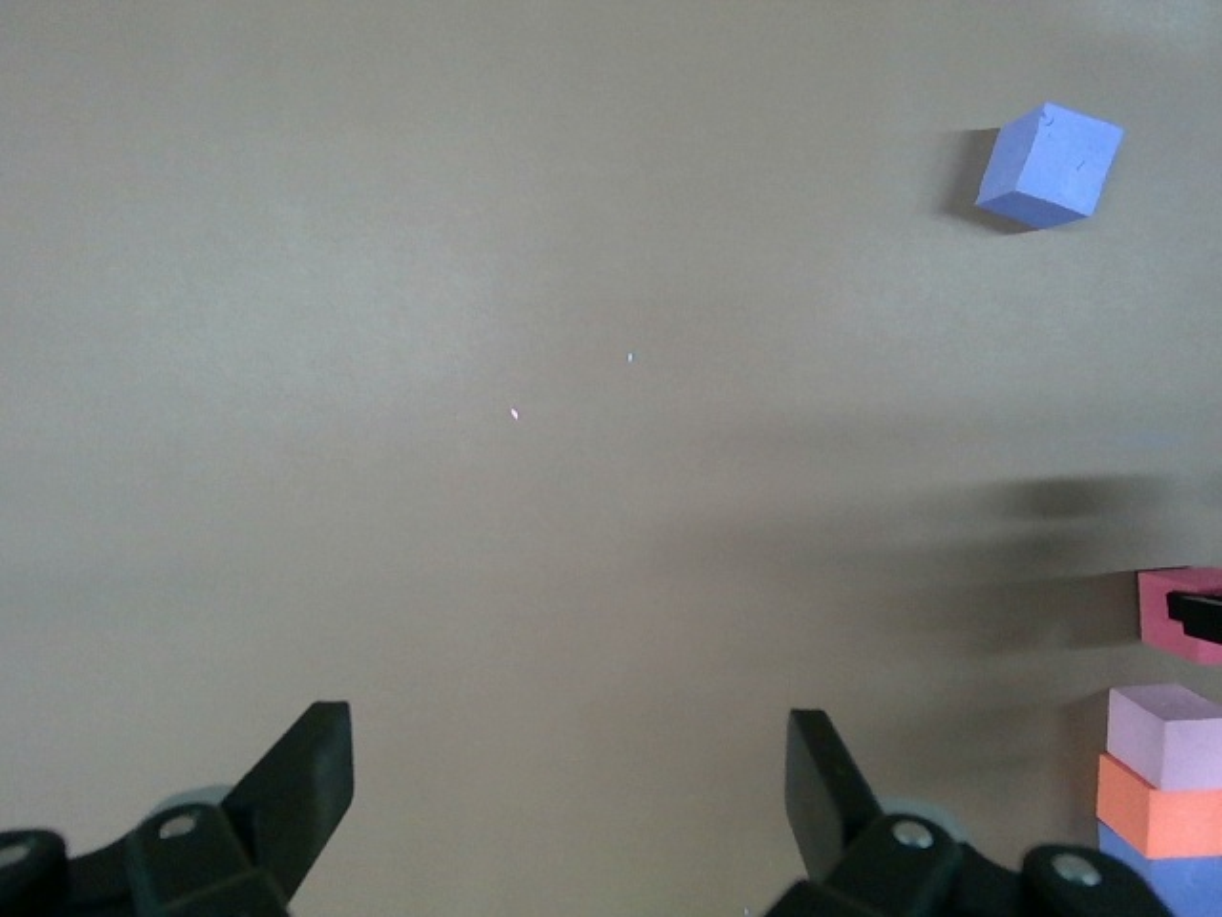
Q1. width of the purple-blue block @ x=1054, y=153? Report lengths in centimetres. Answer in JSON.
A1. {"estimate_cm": 8.0}

